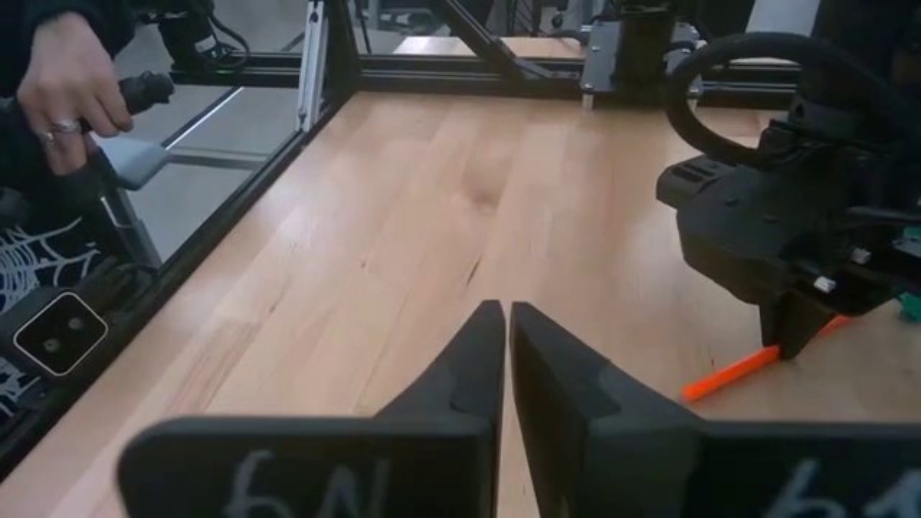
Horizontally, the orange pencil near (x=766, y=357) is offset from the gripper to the right.
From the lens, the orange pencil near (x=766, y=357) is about 11 inches away.
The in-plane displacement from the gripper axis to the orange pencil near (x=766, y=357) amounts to 7 inches right and 4 inches down.
